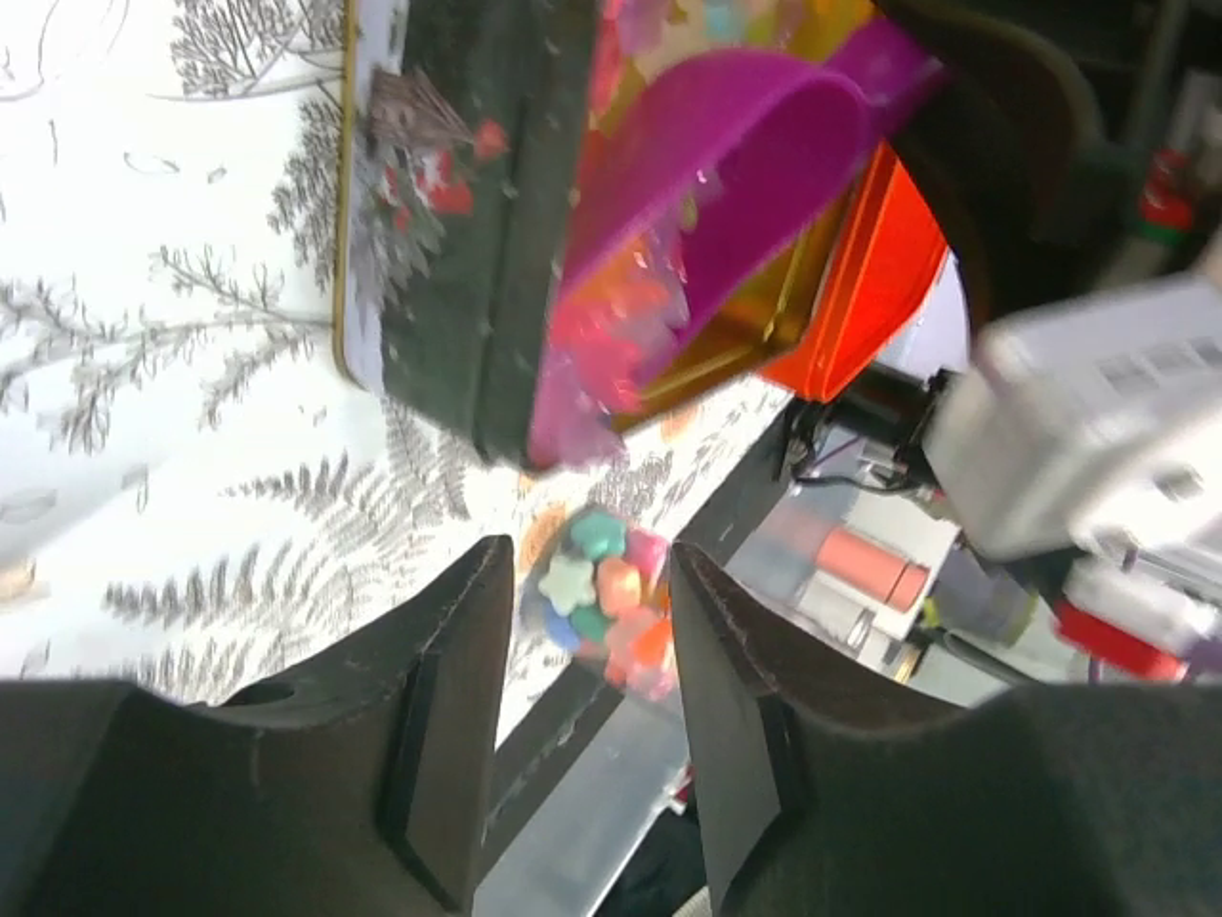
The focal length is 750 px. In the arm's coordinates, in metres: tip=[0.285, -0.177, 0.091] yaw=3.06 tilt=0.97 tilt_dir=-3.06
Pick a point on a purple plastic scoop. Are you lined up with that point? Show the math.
Purple plastic scoop: pixel (783, 125)
Spot straight below the gripper: (341, 421)
Gap right in the image ≈ 0.106 m
Gap up in the image ≈ 0.052 m
Image right, in the arm's axes = (cos(yaw), sin(yaw)) = (cos(3.06), sin(3.06)) = (-0.997, 0.082)
Image up, in the arm's axes = (-sin(yaw), cos(yaw)) = (-0.082, -0.997)
Move = gap right * image right + gap up * image up = 0.106 * (-0.997, 0.082) + 0.052 * (-0.082, -0.997) = (-0.110, -0.043) m
Target = tip + move = (0.285, -0.177) + (-0.110, -0.043) = (0.175, -0.220) m
Length of the move = sqrt((-0.110)^2 + (-0.043)^2) = 0.118 m
Lined up (within 0.02 m)? 0.118 >= 0.02, so no
